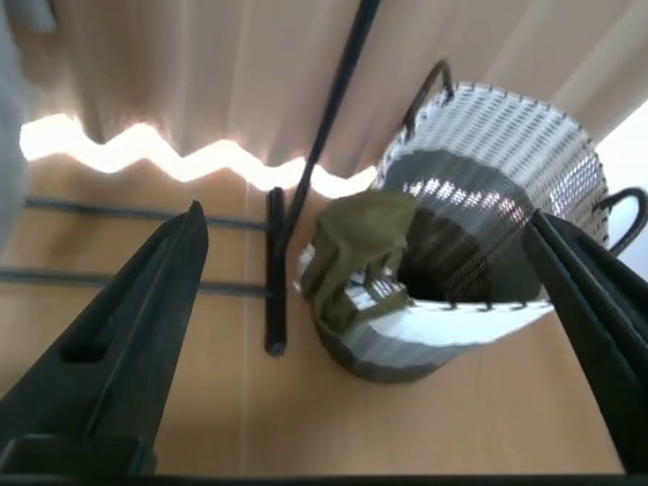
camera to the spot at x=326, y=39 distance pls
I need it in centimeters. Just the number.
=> 73.9
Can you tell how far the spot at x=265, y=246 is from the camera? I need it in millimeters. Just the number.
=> 930
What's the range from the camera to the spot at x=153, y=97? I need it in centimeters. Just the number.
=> 83.6
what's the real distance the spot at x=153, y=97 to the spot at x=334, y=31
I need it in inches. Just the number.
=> 14.4
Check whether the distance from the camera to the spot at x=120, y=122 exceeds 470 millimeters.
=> yes
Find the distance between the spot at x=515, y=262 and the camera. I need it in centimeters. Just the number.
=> 78.3
